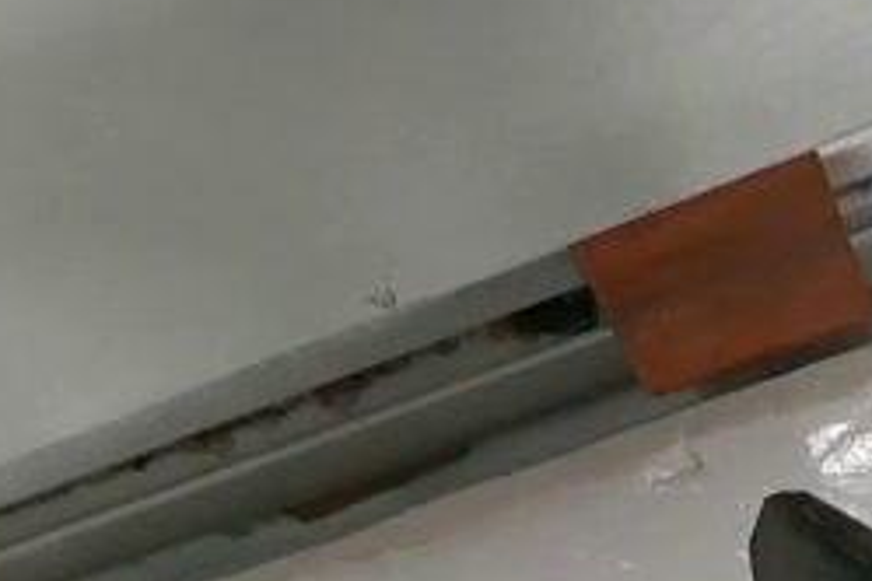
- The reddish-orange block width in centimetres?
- 3 cm
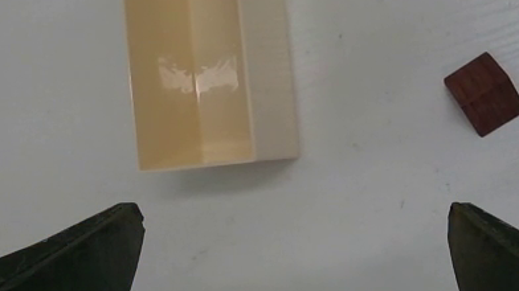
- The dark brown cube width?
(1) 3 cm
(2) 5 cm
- (1)
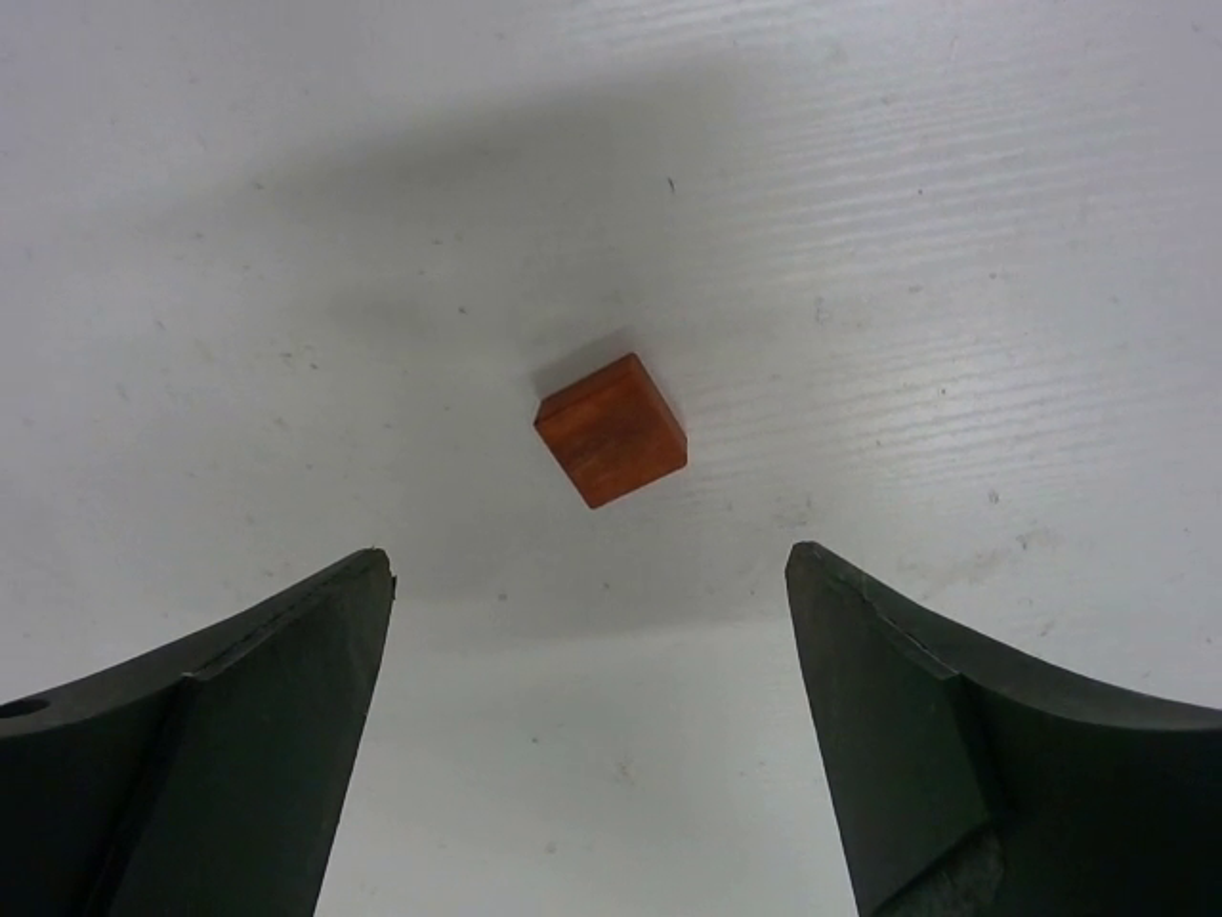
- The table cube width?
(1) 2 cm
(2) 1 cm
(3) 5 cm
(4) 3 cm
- (4)
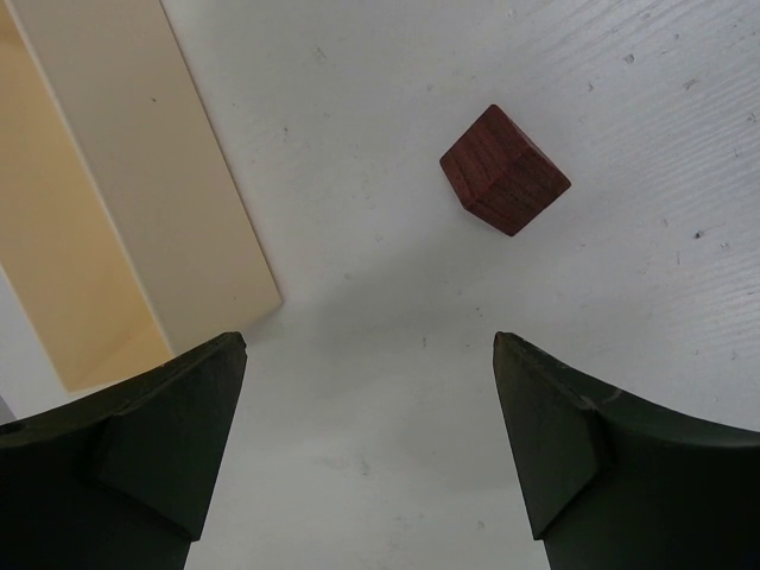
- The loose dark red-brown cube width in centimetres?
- 4 cm
